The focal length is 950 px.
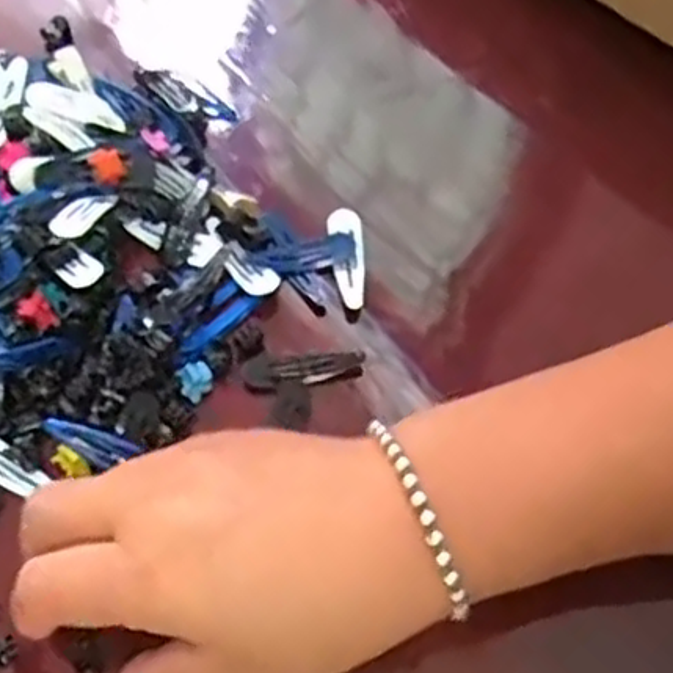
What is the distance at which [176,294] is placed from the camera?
1.213 feet

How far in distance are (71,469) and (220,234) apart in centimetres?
11.4

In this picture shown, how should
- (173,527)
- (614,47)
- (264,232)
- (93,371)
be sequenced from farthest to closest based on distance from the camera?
(614,47) → (264,232) → (93,371) → (173,527)

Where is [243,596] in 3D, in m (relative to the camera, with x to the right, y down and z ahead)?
(-0.026, 0.073, 0.263)

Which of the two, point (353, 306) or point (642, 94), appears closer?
point (353, 306)

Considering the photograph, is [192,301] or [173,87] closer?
[192,301]

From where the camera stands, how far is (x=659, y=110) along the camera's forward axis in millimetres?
465

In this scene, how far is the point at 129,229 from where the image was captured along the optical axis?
0.389m

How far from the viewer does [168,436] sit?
0.350 m

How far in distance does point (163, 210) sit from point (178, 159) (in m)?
0.027

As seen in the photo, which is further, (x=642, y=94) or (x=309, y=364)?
(x=642, y=94)

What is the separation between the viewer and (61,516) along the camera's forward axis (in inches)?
11.18

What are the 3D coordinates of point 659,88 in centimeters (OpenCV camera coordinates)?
(15.2, -11.6, 45.6)

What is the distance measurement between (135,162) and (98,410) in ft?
0.348

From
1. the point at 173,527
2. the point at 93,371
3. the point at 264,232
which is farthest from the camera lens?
the point at 264,232

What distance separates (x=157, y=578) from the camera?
25.8 cm

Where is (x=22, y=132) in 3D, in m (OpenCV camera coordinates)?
(-0.127, -0.082, 0.382)

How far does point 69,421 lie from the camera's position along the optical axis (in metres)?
0.345

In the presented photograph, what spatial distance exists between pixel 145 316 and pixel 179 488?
111mm

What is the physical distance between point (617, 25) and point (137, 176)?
23.4 centimetres

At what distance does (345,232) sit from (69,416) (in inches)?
5.33

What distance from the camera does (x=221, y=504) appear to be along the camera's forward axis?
26.7 centimetres

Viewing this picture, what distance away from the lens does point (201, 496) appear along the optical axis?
269 mm
